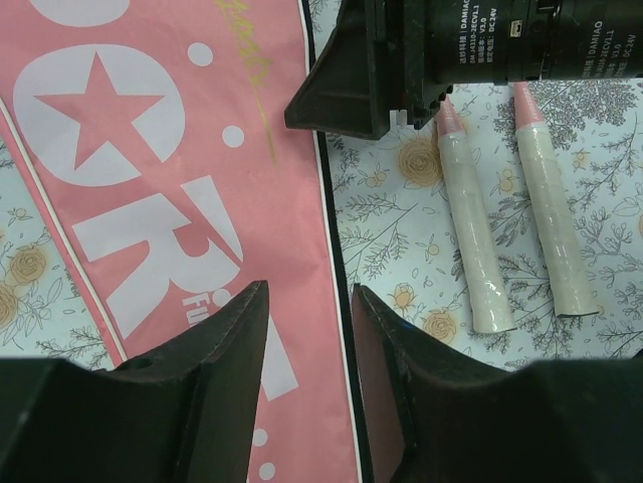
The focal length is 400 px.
Q1. Where would you grab the white tube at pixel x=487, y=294, its left or right side, to pull it out toward the nearest side edge of the image?
A1. right

Q2. If I crop the image to keep only what lies right of the gripper, will the white tube still be in the crop?
A2. yes

